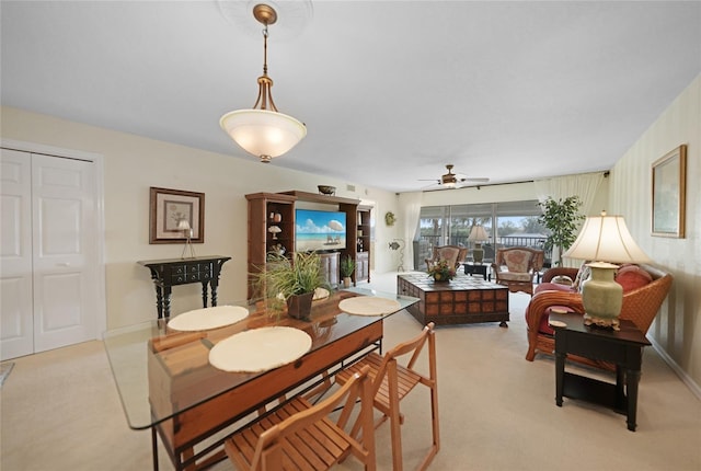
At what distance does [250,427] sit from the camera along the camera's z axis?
1.17m

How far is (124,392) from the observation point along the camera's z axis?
3.29ft

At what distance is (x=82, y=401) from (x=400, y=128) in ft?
11.5

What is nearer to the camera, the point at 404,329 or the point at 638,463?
the point at 638,463

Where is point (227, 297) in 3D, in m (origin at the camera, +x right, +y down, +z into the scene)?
(-1.80, 0.90, 4.04)

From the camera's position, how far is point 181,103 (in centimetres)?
240

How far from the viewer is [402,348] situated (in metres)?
1.24

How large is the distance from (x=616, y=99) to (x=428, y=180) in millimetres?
3412

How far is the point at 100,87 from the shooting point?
6.97 ft

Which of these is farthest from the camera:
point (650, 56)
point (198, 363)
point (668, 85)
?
point (668, 85)

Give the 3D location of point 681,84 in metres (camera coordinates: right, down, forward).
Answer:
(2.53, -1.15, 2.11)

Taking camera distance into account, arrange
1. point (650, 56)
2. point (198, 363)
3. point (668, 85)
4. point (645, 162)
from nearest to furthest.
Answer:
1. point (198, 363)
2. point (650, 56)
3. point (668, 85)
4. point (645, 162)

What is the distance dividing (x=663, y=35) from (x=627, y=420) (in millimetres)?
2305

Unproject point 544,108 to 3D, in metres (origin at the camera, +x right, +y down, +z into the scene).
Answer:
(1.74, -1.13, 2.47)

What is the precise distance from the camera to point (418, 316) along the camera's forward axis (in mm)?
3578

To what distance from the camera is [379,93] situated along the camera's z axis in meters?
2.21

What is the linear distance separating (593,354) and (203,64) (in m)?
3.25

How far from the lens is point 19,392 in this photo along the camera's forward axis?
204 centimetres

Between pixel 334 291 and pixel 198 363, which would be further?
pixel 334 291

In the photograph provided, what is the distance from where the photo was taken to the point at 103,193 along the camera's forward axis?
2.97 metres

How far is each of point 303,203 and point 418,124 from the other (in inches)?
116

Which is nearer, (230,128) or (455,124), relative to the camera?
(230,128)

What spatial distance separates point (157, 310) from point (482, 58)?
4.00 metres
